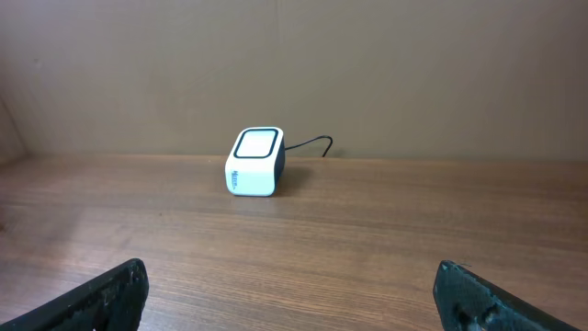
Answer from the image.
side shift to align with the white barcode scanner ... 6 cm left
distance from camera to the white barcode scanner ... 51 cm
